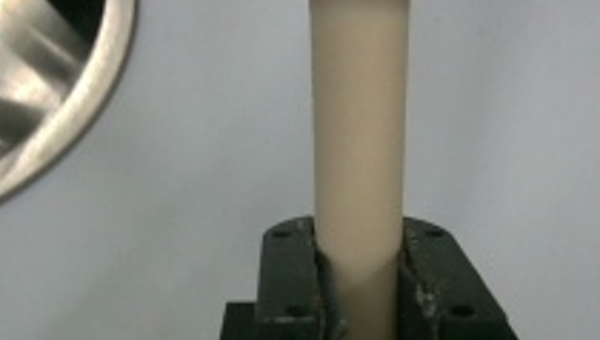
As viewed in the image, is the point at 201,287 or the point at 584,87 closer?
the point at 201,287

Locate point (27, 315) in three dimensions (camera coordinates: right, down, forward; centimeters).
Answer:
(-6.6, 3.6, 14.8)

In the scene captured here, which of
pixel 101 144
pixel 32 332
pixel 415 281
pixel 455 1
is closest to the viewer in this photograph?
pixel 415 281

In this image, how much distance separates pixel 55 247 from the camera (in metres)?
0.15

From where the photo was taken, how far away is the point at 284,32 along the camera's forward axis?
18.3 cm

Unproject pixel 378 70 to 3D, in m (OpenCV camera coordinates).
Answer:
(0.010, -0.013, 0.083)

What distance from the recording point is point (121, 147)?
0.545 feet

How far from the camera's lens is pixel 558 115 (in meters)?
0.18

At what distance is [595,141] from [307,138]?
8.3cm

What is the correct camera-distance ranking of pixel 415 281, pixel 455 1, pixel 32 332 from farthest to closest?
pixel 455 1
pixel 32 332
pixel 415 281

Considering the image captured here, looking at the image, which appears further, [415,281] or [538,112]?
[538,112]

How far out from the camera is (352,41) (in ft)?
0.27

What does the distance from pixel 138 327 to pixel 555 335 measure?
0.346 feet

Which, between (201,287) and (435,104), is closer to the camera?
(201,287)

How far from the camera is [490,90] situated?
18.1 centimetres

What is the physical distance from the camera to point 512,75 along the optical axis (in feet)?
0.60

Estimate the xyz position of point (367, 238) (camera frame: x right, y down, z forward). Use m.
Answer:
(0.010, 0.010, 0.089)

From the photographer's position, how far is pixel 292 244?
96 millimetres

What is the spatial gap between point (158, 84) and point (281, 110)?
35 mm

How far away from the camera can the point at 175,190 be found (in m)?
0.16

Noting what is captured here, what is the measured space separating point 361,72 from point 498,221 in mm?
98

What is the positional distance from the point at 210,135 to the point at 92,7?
5.1cm

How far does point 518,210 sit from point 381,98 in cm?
9.9
